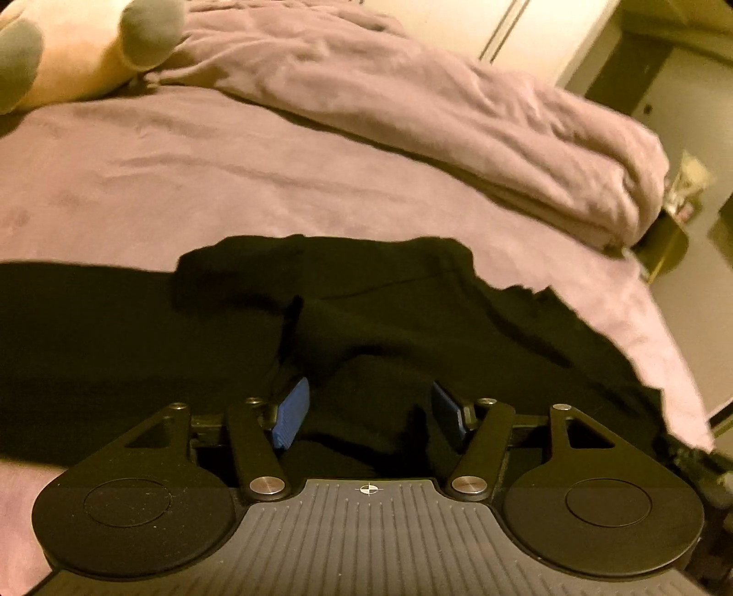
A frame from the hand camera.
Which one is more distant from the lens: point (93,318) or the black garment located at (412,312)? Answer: The black garment located at (412,312).
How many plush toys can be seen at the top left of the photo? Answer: There is one plush toy at the top left.
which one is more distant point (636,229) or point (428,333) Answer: Point (636,229).
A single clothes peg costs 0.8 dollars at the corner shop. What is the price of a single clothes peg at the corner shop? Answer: A single clothes peg costs 0.8 dollars.
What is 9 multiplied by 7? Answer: 9 multiplied by 7 is 63.
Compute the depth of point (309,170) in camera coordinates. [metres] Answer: Approx. 0.304m.
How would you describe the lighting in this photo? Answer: Dim and warm
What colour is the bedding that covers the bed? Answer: Dusty pink
